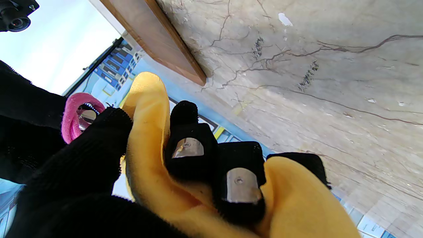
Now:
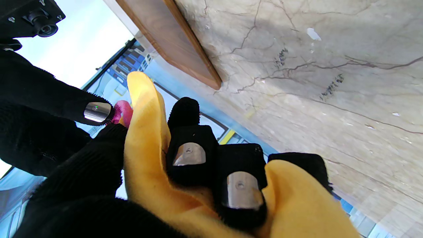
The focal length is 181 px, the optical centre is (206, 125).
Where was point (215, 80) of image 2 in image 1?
[200, 75]
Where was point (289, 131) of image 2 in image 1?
[275, 125]
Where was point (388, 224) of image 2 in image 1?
[375, 215]
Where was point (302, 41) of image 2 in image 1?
[275, 28]
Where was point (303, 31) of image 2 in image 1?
[274, 17]
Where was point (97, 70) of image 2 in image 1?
[84, 70]
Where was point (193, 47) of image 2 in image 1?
[174, 41]
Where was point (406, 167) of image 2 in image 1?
[386, 156]
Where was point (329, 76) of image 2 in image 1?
[305, 64]
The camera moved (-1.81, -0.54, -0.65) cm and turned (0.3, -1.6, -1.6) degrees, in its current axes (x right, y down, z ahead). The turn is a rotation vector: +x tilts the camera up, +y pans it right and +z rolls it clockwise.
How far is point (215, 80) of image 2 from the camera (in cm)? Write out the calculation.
Match in image 1: (200, 75)
Lens distortion: small
Without the rotation = (200, 75) rotated by (-0.3, 1.6, 1.6) degrees = (206, 76)
Parallax in x = 206 - 215 = -9 px, too small to triangulate
Depth by eye ≈ 35.7 cm
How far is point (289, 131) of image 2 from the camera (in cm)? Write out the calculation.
Match in image 1: (275, 125)
Lens distortion: small
Without the rotation = (275, 125) rotated by (-0.3, 1.6, 1.6) degrees = (281, 128)
Parallax in x = 281 - 289 = -8 px, too small to triangulate
Depth by eye ≈ 31.4 cm
